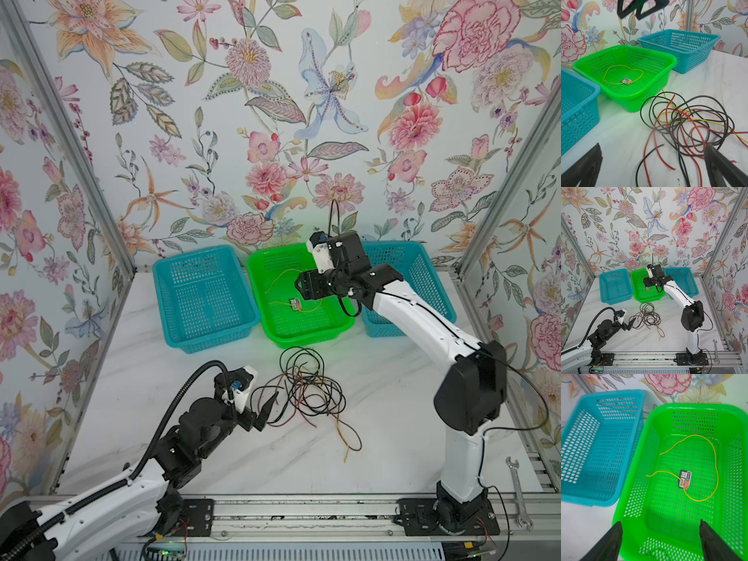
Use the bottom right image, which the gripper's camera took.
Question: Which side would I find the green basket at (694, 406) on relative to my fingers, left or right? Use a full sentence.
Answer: With the gripper as reference, the green basket at (694, 406) sits to the right.

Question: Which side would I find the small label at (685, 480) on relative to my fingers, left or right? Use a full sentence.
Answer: With the gripper as reference, the small label at (685, 480) sits to the right.

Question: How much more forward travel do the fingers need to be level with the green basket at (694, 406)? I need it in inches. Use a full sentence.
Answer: The gripper's remaining advance to be level with the green basket at (694, 406) is 11.1in.

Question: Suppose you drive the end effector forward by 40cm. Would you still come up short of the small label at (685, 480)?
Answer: no

